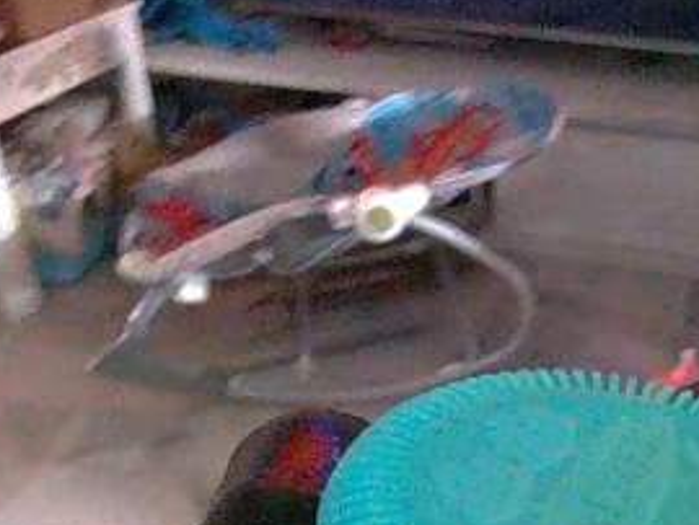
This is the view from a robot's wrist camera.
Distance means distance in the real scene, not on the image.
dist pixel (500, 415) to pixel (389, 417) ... 0.3in
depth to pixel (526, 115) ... 58.9in
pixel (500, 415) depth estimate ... 2.8in
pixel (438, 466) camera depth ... 2.6in
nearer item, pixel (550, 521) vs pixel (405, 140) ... pixel (550, 521)
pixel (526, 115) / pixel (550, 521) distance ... 57.9in
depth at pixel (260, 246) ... 56.6in
